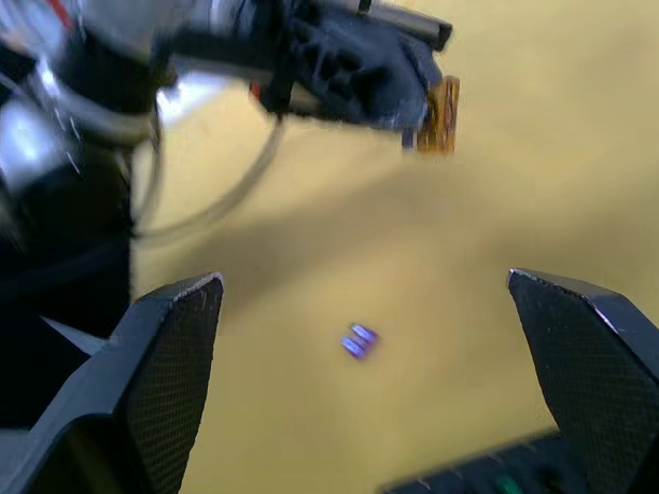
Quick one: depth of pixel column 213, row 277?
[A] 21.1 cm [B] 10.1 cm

[B]

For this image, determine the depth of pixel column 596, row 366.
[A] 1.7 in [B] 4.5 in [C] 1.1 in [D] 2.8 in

[D]

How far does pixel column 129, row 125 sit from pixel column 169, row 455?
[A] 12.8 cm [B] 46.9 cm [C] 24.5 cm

[C]

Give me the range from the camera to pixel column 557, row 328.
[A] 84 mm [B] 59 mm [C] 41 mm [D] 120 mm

[A]

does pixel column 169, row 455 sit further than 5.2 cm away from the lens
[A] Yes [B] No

[A]

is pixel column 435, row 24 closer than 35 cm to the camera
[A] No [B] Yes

[B]

